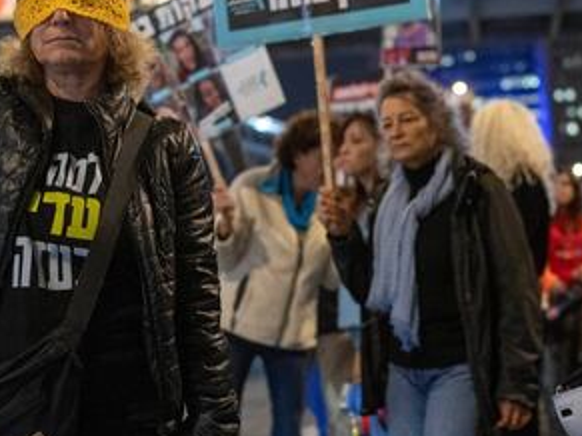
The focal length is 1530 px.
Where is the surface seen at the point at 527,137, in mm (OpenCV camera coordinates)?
(1215, -417, 7832)

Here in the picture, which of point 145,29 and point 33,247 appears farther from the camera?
point 145,29

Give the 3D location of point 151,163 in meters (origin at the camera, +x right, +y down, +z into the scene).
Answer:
(-0.33, -0.13, 3.63)

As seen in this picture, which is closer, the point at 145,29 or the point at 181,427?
the point at 181,427

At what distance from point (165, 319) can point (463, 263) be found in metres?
2.20

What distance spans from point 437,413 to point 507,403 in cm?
27

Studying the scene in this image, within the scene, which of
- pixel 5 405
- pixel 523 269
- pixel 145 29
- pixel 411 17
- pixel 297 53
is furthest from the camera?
pixel 297 53

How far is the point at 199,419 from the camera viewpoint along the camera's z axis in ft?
11.8

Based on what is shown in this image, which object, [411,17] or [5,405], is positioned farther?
[411,17]

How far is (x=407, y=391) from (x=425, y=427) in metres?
0.17

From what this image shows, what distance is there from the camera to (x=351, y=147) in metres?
6.90

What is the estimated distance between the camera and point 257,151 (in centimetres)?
7211

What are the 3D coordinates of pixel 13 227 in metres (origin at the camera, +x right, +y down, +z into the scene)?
(-0.61, 0.02, 3.41)

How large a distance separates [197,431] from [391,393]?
2227mm

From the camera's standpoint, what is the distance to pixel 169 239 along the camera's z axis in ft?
11.9

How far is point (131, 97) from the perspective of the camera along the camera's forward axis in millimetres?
3778

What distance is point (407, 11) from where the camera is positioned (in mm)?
6630

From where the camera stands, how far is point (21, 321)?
11.1ft

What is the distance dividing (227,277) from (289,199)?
1.88ft

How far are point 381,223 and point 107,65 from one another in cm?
236

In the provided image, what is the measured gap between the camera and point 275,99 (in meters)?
9.70

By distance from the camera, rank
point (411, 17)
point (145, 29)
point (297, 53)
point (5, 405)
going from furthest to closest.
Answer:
point (297, 53) > point (145, 29) > point (411, 17) > point (5, 405)

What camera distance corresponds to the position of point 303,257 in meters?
7.78
